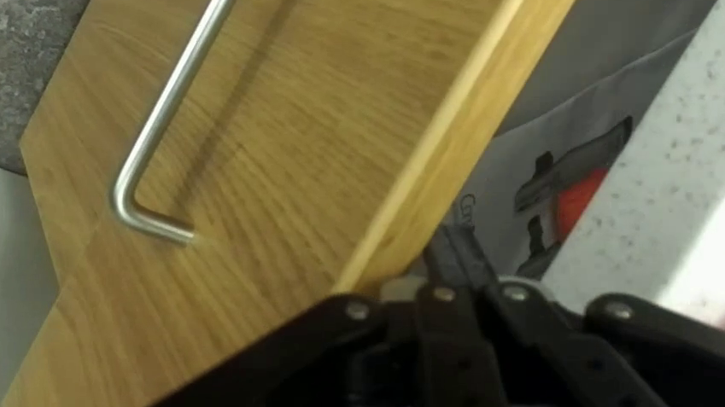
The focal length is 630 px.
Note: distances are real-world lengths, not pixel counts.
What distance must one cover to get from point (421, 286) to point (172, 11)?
0.459m

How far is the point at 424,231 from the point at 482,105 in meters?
0.034

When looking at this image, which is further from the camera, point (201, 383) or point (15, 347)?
point (15, 347)

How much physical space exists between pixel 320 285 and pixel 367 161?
3.3 cm

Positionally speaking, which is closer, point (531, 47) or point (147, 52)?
point (531, 47)

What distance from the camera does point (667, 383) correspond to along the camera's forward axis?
0.116 m

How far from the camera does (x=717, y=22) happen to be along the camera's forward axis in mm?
172

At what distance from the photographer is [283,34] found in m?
0.204

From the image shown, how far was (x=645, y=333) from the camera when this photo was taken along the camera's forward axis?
0.117 meters

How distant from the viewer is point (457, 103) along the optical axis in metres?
0.145

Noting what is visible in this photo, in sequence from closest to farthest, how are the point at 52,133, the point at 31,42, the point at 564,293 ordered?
the point at 564,293, the point at 52,133, the point at 31,42

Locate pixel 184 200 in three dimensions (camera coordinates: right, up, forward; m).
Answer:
(-0.063, 0.001, 0.216)

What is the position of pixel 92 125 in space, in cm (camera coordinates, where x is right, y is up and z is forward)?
(-25.8, 7.5, 58.2)

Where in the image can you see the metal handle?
(190,60)

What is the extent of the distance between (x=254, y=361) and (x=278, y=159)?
3.50 inches

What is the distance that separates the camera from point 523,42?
0.146 meters

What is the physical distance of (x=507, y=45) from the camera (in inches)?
5.69

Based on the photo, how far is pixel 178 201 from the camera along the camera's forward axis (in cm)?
21.8
